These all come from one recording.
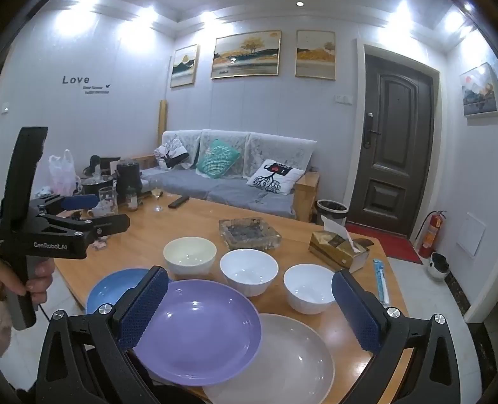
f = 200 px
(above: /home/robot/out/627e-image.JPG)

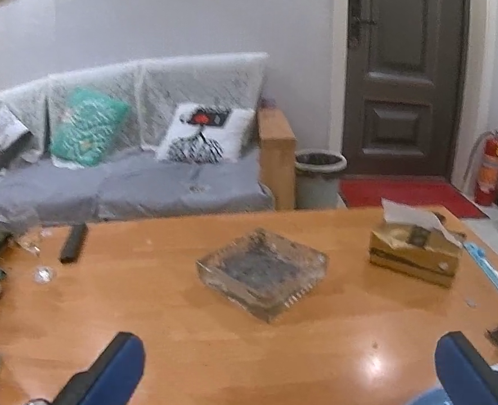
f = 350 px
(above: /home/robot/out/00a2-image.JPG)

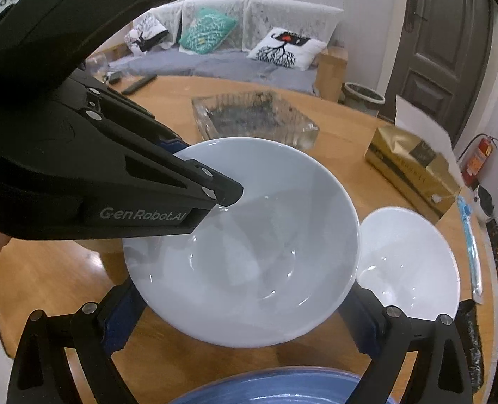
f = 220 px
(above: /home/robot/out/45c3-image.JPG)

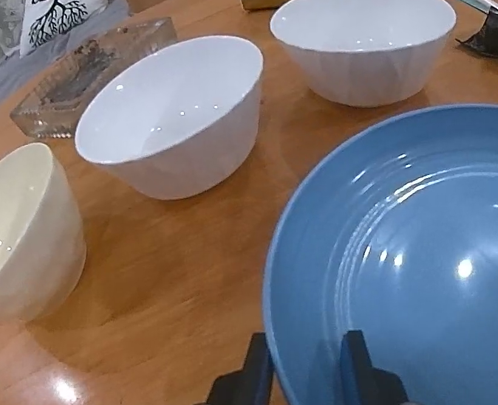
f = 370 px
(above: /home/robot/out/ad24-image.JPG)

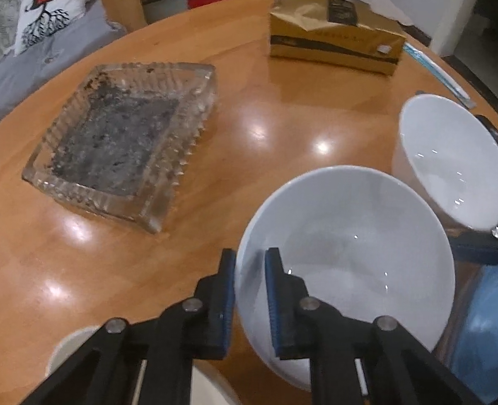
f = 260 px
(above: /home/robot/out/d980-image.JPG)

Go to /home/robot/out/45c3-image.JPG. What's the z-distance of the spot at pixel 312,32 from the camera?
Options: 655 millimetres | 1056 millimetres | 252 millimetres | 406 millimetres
1056 millimetres
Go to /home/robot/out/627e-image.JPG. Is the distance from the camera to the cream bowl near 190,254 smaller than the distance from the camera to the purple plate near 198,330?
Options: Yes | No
No
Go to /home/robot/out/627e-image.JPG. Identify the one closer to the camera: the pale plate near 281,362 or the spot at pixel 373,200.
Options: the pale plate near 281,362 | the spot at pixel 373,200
the pale plate near 281,362
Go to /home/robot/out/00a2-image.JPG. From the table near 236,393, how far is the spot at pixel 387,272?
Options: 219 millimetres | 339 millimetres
339 millimetres
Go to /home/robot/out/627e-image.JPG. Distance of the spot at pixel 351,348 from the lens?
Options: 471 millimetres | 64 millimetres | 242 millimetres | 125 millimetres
242 millimetres
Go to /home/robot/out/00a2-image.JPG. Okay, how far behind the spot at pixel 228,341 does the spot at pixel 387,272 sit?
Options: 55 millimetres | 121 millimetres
121 millimetres
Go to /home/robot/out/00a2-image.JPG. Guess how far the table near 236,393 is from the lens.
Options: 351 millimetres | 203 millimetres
351 millimetres
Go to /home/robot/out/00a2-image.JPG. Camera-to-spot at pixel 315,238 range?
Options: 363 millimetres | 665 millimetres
665 millimetres
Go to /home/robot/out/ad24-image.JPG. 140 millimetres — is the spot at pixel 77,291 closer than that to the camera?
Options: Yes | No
No
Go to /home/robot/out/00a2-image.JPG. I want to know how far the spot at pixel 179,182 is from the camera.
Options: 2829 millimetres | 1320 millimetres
1320 millimetres
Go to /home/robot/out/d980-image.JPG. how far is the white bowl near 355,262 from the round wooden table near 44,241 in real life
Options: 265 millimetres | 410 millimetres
265 millimetres
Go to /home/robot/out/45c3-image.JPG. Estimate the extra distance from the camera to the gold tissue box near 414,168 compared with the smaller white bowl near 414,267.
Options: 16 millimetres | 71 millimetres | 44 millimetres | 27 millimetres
71 millimetres
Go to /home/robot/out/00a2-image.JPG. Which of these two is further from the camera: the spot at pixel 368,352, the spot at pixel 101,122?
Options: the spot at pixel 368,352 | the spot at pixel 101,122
the spot at pixel 101,122
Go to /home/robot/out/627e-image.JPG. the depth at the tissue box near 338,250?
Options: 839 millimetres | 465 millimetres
465 millimetres
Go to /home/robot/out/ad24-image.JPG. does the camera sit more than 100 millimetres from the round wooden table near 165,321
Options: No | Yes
Yes
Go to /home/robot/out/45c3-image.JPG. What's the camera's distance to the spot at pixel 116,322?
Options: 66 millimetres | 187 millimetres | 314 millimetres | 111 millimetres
66 millimetres
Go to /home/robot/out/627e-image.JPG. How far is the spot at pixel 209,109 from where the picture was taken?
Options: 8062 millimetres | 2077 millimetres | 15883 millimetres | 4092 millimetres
2077 millimetres
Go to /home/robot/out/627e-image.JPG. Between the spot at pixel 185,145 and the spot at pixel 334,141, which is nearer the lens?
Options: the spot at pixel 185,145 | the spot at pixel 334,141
the spot at pixel 334,141
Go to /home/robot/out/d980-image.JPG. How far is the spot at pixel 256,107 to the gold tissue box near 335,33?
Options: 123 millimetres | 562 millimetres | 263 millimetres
123 millimetres
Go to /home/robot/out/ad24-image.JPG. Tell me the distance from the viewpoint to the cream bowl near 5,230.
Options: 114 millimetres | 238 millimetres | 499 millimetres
238 millimetres
